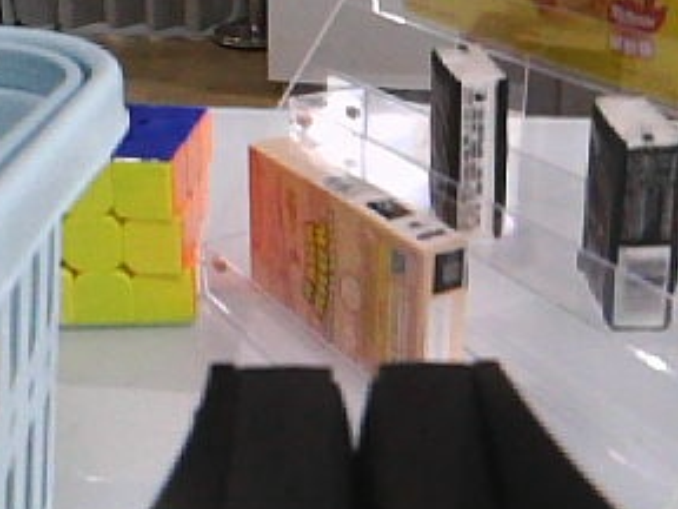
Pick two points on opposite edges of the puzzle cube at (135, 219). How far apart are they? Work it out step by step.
Actual span ~ 11.8 cm
Endpoints: (130, 325), (142, 103)
Span in the image = sqrt((142 - 130)**2 + (325 - 103)**2) = 222 px
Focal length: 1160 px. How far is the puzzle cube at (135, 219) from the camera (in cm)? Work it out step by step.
Depth = focal length * actual span / span in the image = 1160 * 11.8 / 222 = 61.7 cm
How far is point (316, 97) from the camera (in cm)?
63.7
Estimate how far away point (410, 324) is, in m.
0.488
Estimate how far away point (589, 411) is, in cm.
52.1
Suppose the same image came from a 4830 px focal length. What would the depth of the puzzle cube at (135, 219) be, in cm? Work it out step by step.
Depth = focal length * actual span / span in the image = 4830 * 11.8 / 222 = 256.7 cm
